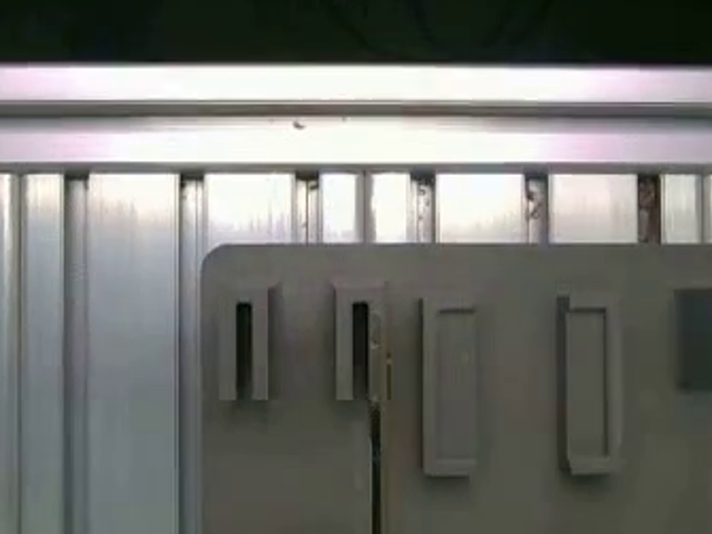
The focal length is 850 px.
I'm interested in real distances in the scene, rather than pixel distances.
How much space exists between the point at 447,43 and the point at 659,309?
90.4 cm

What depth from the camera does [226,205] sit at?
290 mm

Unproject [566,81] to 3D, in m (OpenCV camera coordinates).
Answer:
(0.073, -0.065, 0.297)

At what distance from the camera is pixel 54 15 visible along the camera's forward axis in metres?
1.11

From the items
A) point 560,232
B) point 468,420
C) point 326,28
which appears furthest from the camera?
point 326,28

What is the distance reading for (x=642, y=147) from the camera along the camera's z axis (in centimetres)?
29.9

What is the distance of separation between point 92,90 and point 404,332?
13.6 centimetres

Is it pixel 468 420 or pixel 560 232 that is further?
pixel 560 232

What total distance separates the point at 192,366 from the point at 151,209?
0.06 metres

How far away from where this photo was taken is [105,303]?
0.29m

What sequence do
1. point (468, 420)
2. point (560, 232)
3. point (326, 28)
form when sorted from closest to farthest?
point (468, 420) < point (560, 232) < point (326, 28)

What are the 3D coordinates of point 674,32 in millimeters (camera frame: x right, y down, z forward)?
(433, -318, 1156)

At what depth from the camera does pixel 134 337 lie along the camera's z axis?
0.942ft

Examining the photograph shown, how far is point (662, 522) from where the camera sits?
0.29m

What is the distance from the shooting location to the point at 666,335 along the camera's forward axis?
289 millimetres

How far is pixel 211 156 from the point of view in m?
0.29

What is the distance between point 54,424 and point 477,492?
146 millimetres

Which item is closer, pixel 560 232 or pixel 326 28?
pixel 560 232

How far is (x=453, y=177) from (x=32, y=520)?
0.19 m

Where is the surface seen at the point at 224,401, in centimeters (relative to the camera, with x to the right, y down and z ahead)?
(-4.4, 4.5, 28.2)

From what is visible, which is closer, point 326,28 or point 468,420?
point 468,420

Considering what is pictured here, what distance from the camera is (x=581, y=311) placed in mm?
279

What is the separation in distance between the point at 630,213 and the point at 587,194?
1.6cm
